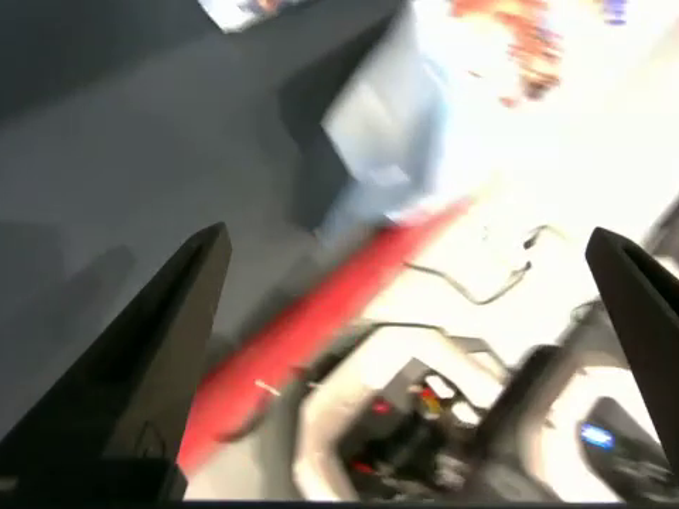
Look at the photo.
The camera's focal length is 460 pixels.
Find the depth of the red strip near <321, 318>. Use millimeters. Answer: Roughly 269 mm from the viewpoint.
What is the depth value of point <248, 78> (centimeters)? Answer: Looks like 26.9 cm.
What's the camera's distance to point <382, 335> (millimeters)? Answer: Around 1038 mm.
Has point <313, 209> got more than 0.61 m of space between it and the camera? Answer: no
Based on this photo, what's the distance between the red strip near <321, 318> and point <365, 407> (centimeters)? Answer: Estimated: 78.4 cm.
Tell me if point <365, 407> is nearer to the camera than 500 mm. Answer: no
